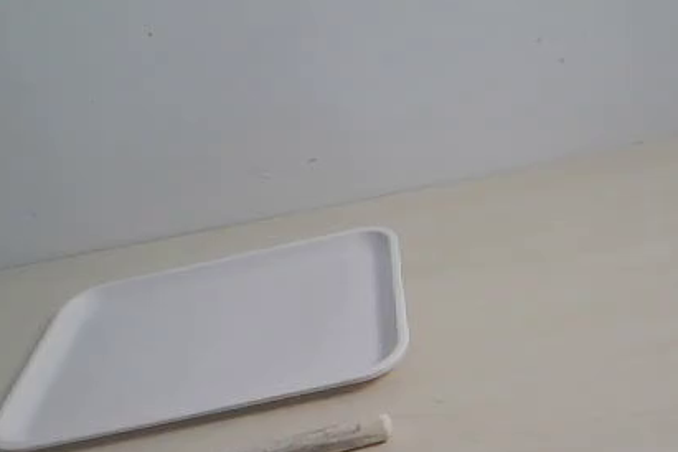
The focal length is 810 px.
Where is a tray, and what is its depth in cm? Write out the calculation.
Location: (210, 337)
Edges: (17, 379), (403, 296)
Apparent span = √((403 − 17)² + (379 − 296)²) = 395 px
True span ≈ 26.0 cm
Depth = focal length × true span ÷ apparent span = 810 × 26.0 ÷ 395 = 53.3 cm
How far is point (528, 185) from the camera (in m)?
0.636
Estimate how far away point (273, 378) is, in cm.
48.6
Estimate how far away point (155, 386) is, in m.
0.505
